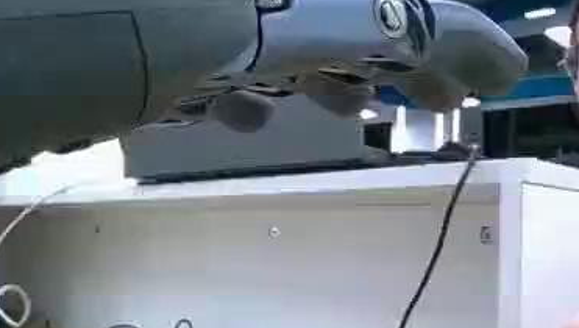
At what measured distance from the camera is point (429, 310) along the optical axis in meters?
0.66

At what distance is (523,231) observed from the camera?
0.43 meters

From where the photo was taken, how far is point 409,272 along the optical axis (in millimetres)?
674

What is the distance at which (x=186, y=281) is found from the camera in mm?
956

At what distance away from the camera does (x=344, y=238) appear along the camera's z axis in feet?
2.44

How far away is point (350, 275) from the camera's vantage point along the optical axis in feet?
2.40

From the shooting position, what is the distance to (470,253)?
63.1cm

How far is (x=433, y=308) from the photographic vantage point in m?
0.66
